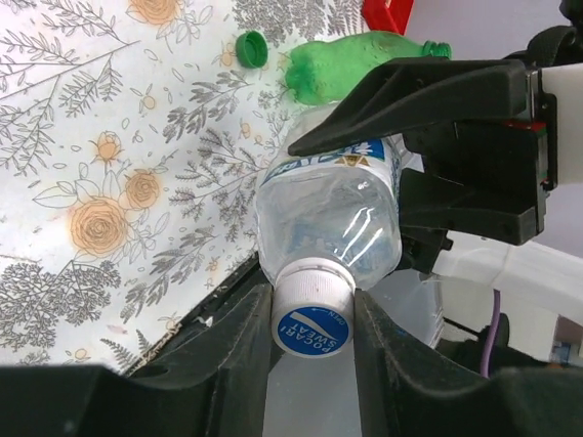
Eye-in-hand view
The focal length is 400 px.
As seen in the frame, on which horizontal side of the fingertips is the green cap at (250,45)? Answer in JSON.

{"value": "left"}

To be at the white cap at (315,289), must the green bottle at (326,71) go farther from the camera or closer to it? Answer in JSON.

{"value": "closer"}

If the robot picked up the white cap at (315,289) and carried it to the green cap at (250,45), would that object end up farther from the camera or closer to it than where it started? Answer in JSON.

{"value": "farther"}

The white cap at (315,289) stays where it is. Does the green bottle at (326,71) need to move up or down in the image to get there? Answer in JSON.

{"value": "down"}

